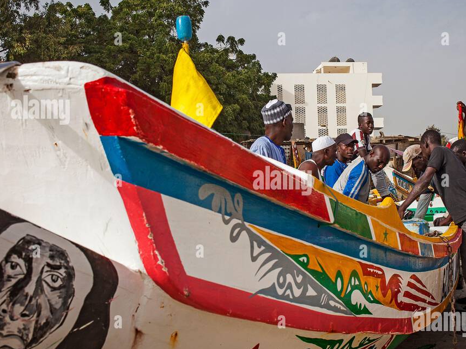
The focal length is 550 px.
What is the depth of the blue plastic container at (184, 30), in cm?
494.5
